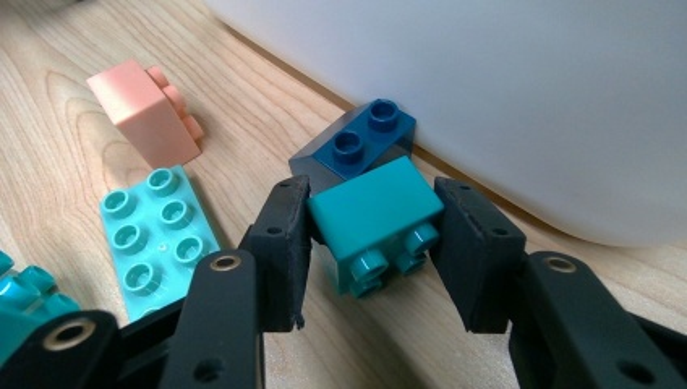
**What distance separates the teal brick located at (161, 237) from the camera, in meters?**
It's roughly 0.116 m from the lens.

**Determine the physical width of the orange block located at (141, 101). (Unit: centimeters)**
About 2.4 cm across.

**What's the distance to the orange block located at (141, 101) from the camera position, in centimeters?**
12.1 cm or so.

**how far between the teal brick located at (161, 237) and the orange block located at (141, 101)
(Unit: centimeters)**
About 4.8 cm apart.

